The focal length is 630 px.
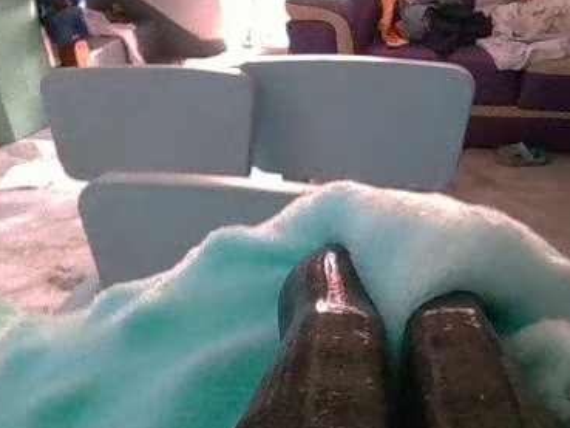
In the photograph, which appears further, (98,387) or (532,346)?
(98,387)

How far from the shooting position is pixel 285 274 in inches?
4.23

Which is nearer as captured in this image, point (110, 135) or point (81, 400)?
point (81, 400)

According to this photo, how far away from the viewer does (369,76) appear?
2.967 ft

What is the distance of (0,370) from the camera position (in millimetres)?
123

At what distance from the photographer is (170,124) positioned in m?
0.986

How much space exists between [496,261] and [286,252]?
39 millimetres

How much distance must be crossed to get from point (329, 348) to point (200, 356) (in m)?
0.043

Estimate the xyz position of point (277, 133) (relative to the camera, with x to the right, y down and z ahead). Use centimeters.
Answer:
(-1.1, -12.3, 98.3)

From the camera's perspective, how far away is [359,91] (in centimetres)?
91.6

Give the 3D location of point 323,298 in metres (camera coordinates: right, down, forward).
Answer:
(0.005, 0.010, 0.077)

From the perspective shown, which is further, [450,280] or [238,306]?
[238,306]

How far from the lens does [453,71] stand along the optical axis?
0.865 meters

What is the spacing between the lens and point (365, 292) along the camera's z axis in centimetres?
8.5

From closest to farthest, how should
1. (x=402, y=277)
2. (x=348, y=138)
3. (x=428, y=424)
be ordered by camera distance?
(x=428, y=424)
(x=402, y=277)
(x=348, y=138)

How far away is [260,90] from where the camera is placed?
96.5 centimetres

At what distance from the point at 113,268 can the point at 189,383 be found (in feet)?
1.969

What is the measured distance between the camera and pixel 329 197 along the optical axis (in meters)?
0.109

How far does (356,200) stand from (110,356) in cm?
5.1

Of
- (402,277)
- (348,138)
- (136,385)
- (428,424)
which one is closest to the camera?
(428,424)

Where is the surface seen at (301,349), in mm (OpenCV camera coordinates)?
(2, 15, 68)

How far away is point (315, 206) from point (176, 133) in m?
0.902
